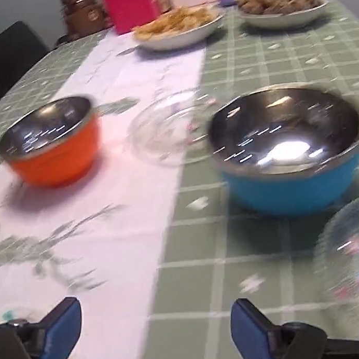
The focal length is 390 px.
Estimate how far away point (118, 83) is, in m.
0.653
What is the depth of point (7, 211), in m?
0.450
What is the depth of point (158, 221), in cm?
35.2
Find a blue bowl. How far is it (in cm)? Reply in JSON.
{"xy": [288, 153], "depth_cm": 30.8}
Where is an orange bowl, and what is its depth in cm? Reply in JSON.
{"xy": [51, 148], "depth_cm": 38.4}
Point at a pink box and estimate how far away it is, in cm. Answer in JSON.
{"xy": [136, 3], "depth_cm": 88.2}
